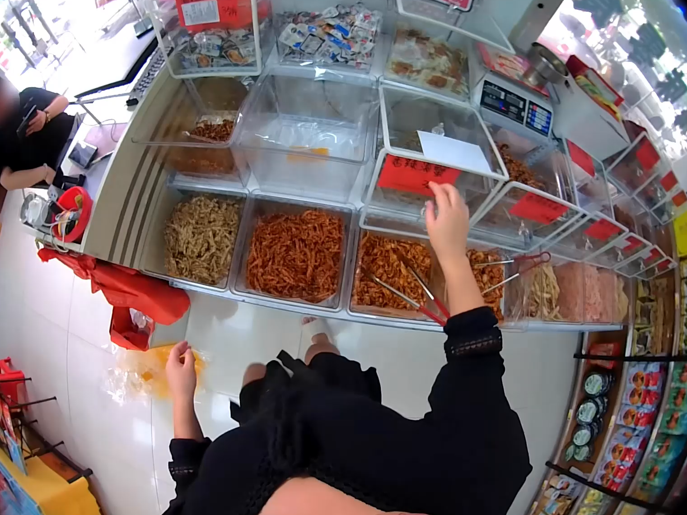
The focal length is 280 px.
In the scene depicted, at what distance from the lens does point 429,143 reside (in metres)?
0.518

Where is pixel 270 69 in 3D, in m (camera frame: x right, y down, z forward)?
(-0.184, -0.492, 0.588)

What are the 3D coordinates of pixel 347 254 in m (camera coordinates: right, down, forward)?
(0.009, -0.008, 0.731)

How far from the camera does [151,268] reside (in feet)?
2.216

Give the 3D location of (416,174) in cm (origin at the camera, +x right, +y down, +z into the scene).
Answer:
(15.2, -16.9, 54.5)

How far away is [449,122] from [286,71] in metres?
0.503

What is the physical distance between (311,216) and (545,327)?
86.9cm

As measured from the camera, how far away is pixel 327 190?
0.760m

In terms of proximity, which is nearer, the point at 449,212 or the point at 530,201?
the point at 449,212

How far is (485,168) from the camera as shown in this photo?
0.519m

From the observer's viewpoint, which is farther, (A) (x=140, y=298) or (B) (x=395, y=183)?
(A) (x=140, y=298)

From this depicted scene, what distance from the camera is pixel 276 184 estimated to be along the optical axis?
738mm

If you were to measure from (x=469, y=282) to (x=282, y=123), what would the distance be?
733 mm

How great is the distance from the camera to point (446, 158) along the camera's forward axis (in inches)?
19.84

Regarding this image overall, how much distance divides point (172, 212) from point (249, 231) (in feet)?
0.864

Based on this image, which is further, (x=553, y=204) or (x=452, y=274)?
(x=553, y=204)

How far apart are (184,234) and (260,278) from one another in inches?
10.19

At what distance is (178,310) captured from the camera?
0.906m

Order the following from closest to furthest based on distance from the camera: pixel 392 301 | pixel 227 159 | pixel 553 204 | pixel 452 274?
1. pixel 452 274
2. pixel 553 204
3. pixel 227 159
4. pixel 392 301

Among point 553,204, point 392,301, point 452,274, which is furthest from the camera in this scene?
point 392,301

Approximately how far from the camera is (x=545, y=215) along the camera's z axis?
0.587 meters

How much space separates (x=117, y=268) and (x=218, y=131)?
537mm

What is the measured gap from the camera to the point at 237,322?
5.082 ft
